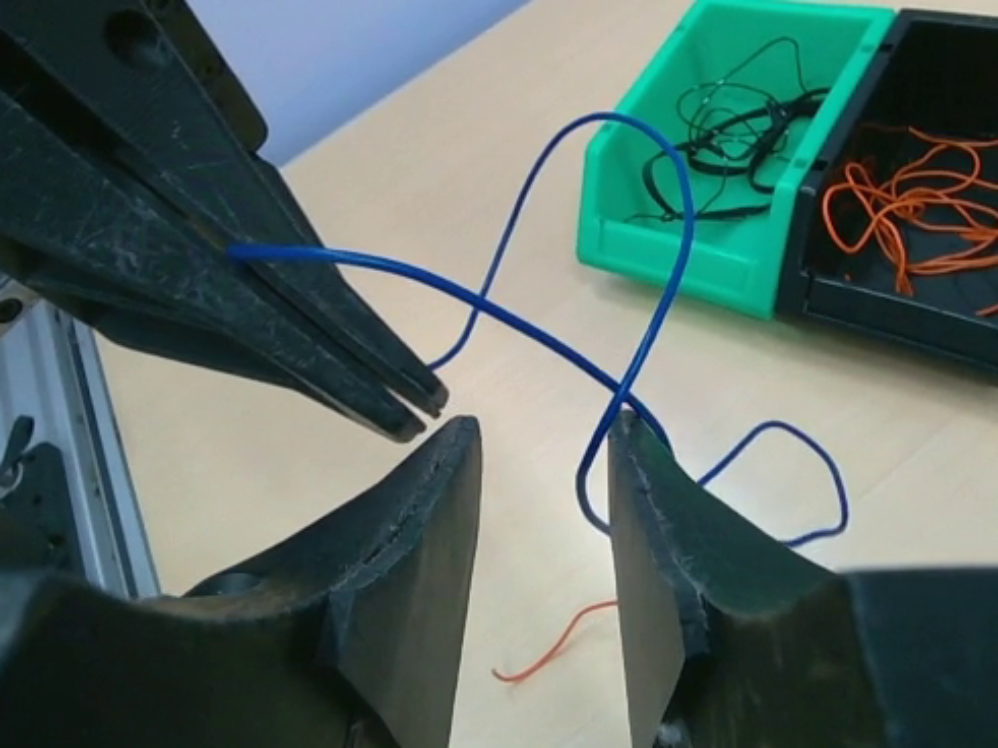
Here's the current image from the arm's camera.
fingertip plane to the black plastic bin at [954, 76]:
11.8 inches.
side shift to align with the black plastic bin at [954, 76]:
8.4 inches to the right.
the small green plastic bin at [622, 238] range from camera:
17.3 inches.
